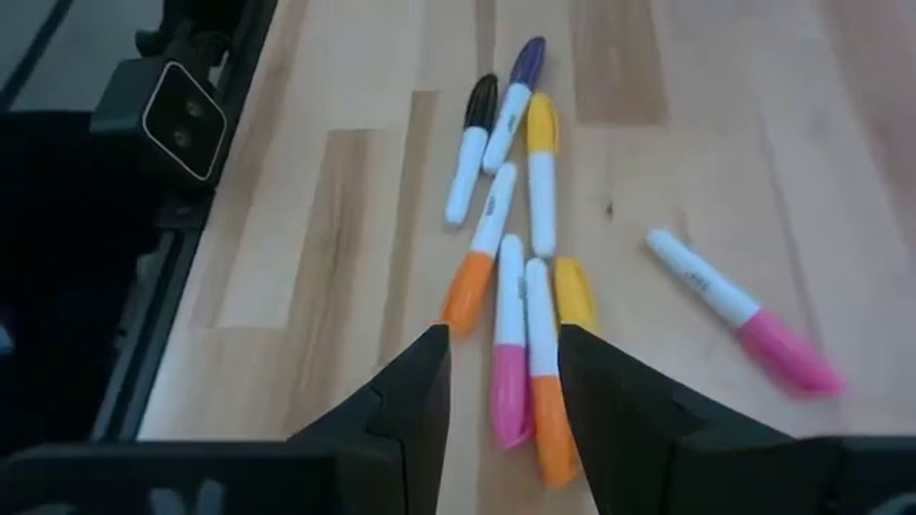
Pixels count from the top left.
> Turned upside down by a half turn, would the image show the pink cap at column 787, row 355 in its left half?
Yes.
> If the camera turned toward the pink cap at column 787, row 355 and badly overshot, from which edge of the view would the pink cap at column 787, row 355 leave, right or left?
Left.
